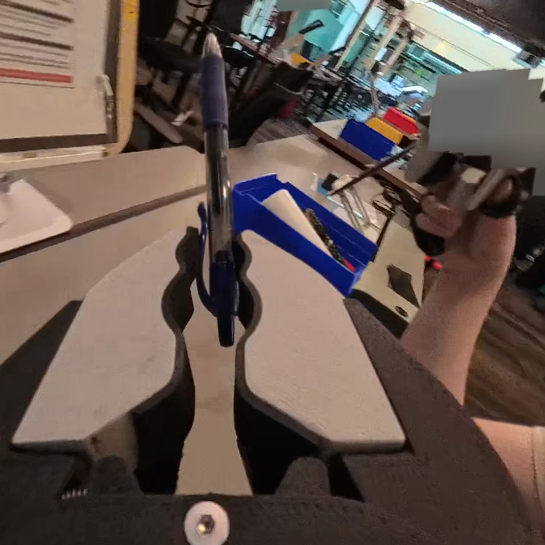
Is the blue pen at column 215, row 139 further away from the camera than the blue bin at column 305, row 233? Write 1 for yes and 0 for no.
0
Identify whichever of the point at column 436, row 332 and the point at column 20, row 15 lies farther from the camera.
the point at column 436, row 332
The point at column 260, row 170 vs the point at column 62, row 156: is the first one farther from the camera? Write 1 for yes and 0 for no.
1
